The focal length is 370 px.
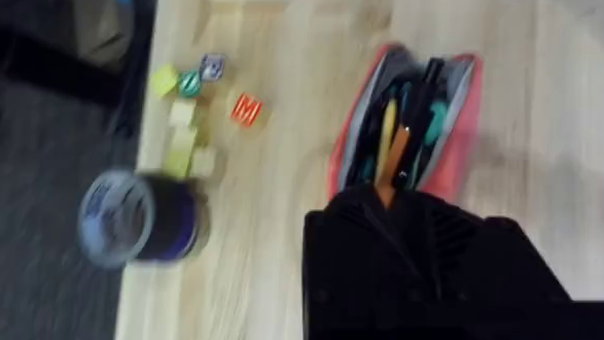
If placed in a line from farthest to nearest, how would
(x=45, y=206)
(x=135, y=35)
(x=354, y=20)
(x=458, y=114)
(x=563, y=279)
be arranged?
(x=45, y=206) → (x=135, y=35) → (x=354, y=20) → (x=563, y=279) → (x=458, y=114)

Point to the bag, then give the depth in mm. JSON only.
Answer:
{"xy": [453, 124], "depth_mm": 301}

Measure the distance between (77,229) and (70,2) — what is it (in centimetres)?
105.4

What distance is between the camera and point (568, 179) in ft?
1.131

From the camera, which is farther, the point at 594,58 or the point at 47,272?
the point at 47,272

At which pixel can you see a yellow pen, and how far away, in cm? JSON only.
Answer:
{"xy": [386, 124], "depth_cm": 35.9}

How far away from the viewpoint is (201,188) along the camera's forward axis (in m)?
0.458

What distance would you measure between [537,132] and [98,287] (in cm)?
168.2

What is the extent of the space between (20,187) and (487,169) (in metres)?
2.047

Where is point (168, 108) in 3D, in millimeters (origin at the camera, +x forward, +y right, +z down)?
(486, -175, -80)

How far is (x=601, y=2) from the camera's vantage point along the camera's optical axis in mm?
349

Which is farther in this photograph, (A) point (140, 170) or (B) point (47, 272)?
(B) point (47, 272)

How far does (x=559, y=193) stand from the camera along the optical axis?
0.346 meters

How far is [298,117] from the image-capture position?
1.409 ft

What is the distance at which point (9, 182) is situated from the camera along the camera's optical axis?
177.0cm

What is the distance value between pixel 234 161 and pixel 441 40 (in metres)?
0.265

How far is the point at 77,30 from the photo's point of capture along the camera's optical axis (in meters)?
1.570

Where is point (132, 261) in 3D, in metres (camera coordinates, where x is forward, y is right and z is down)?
(0.367, -0.167, 0.090)

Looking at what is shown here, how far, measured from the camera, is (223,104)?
0.461 meters

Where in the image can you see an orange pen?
[395,155]

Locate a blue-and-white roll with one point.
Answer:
(138, 221)
